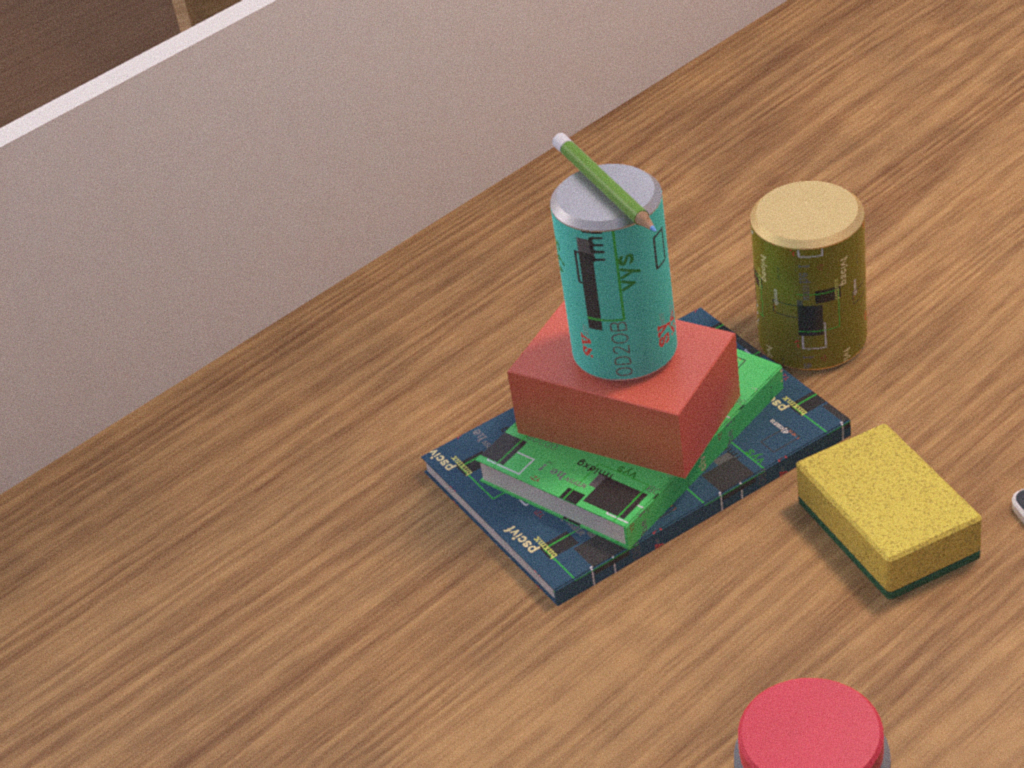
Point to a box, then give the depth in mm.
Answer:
(628, 411), 1174 mm

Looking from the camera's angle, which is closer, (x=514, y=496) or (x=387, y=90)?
(x=514, y=496)

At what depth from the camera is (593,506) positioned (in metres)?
1.180

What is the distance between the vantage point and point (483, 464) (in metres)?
1.229

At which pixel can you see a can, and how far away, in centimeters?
(810, 275), 124.4 centimeters

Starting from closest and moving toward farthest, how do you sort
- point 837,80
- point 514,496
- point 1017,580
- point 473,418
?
point 1017,580 < point 514,496 < point 473,418 < point 837,80

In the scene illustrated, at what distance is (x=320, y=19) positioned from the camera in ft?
4.381

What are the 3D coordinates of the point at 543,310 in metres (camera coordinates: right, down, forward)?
(0.023, -0.053, 1.392)

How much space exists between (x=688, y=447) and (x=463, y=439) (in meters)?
0.169

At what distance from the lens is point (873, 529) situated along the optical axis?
1.131 m

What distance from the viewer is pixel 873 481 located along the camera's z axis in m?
1.162

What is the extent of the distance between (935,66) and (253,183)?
1.907ft

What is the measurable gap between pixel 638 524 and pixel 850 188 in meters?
0.407

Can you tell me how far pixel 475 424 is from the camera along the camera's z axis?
130.6 centimetres

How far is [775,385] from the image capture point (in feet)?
4.130

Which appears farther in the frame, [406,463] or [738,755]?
[406,463]

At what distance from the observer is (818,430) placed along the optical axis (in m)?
1.234

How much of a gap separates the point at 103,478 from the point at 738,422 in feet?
1.427

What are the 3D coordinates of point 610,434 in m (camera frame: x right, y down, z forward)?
(0.061, 0.031, 1.196)
